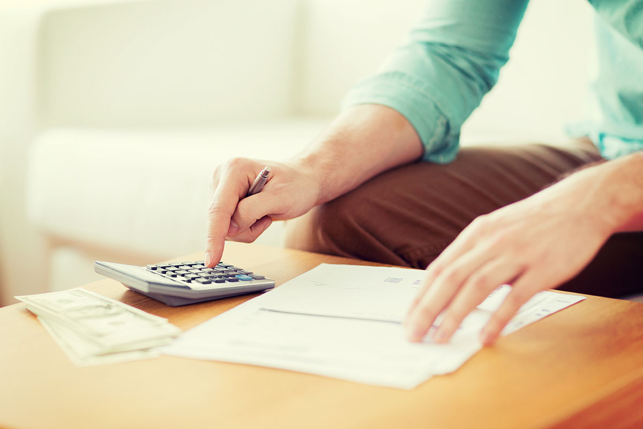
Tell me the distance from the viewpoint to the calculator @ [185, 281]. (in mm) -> 919mm or so.
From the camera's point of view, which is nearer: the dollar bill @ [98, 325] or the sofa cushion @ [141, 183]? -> The dollar bill.
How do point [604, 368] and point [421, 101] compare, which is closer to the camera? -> Point [604, 368] is nearer.
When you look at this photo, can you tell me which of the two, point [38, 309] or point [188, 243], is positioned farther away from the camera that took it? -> Point [188, 243].
